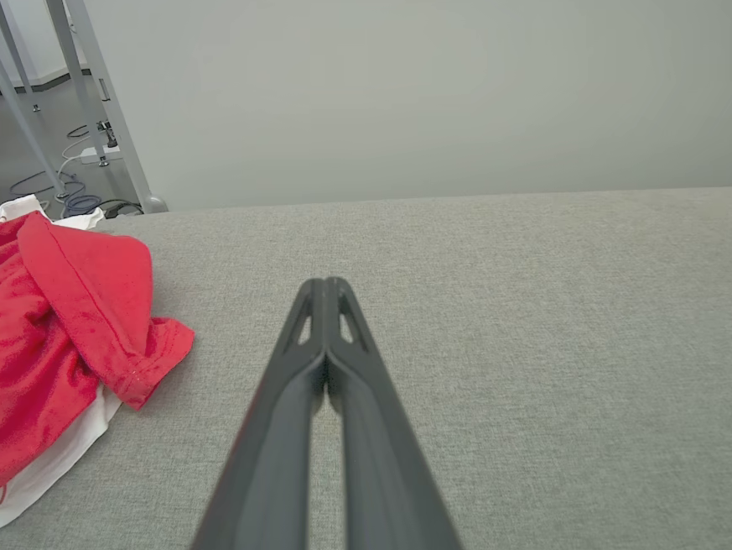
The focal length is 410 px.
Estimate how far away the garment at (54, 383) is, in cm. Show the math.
Physical size ≈ 17.6 cm
Opposite edges: (18, 507), (98, 234)
Size in pixels = sqrt((98 - 18)^2 + (507 - 234)^2) = 284 px
Depth = focal length * physical size / size in pixels = 410 * 17.6 / 284 = 25.4 cm
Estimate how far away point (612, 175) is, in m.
0.625
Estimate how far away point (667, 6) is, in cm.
48.2
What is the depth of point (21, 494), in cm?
22.1
